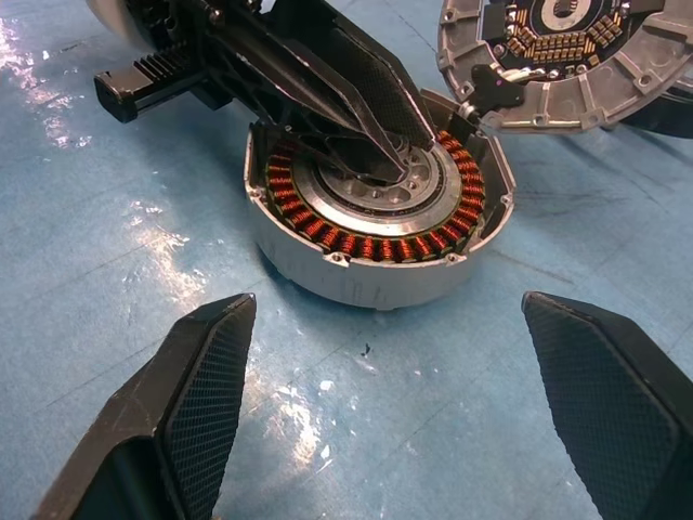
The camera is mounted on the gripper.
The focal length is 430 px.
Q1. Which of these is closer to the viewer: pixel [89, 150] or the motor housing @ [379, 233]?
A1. The motor housing @ [379, 233]

